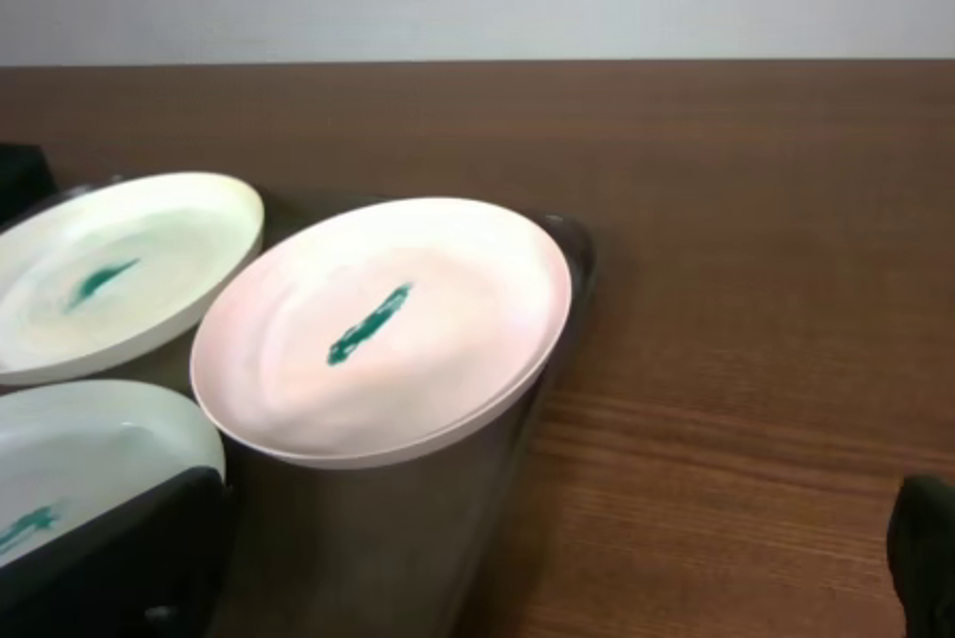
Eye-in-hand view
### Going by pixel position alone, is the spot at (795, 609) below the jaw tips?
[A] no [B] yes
B

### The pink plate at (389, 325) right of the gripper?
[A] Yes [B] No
B

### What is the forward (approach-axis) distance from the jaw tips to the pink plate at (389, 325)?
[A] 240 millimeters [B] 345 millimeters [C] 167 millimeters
A

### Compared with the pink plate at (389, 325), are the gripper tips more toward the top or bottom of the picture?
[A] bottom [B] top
A

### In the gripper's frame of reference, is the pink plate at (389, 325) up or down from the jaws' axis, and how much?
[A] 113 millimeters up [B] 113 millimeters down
B

